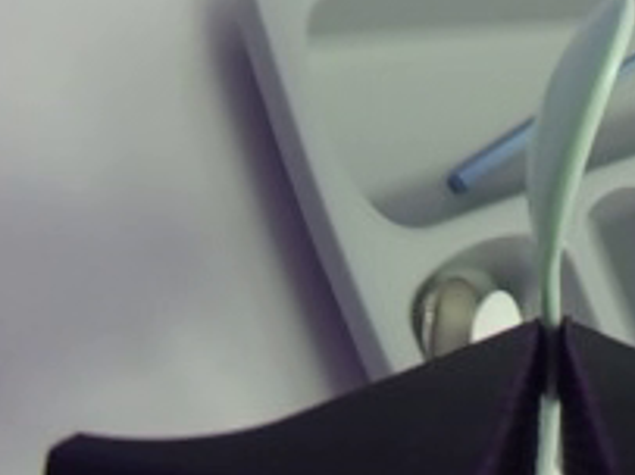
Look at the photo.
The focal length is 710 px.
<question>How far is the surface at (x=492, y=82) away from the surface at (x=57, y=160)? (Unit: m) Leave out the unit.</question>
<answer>0.161</answer>
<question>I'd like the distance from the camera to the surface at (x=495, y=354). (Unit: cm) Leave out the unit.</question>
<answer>8.2</answer>
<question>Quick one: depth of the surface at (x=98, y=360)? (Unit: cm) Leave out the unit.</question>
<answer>17.3</answer>
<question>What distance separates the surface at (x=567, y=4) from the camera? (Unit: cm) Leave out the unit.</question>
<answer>26.5</answer>
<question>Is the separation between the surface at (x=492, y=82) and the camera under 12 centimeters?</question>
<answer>nope</answer>
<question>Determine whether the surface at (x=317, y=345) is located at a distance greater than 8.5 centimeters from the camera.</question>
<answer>yep</answer>
